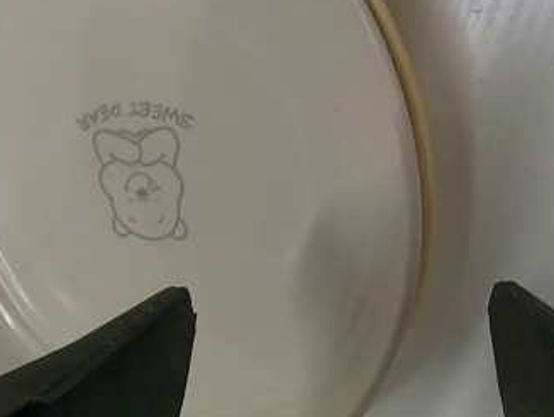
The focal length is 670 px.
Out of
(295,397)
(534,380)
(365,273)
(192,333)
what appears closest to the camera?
(534,380)

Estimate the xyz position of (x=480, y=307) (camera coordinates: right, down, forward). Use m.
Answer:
(0.058, 0.028, 0.184)

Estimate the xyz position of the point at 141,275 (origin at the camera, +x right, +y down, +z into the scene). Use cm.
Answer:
(-4.2, 2.1, 21.9)

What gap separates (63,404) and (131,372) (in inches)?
0.94

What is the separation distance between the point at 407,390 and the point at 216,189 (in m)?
0.086

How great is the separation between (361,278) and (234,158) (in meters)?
0.048

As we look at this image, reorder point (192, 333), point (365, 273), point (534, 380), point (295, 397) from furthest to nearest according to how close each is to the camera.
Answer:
point (295, 397)
point (365, 273)
point (192, 333)
point (534, 380)

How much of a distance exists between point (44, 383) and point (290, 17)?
4.08 inches

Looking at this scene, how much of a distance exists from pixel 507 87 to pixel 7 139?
0.154m

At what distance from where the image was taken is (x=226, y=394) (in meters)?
0.213

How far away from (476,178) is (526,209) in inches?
0.59

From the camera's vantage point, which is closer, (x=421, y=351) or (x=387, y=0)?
(x=387, y=0)

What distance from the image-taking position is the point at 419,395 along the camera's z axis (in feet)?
0.674

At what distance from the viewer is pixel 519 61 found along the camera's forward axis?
15.7cm

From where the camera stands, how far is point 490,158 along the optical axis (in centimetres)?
16.8

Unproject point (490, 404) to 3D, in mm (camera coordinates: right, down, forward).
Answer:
(64, 59, 193)

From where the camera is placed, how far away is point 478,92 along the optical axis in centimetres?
16.4

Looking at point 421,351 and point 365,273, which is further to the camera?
point 421,351

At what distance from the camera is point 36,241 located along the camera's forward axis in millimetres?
234

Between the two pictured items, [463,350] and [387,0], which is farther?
[463,350]

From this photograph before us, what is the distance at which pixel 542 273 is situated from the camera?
0.562ft

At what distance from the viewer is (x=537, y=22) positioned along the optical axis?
0.151 metres

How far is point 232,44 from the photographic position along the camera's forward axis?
17.5 cm
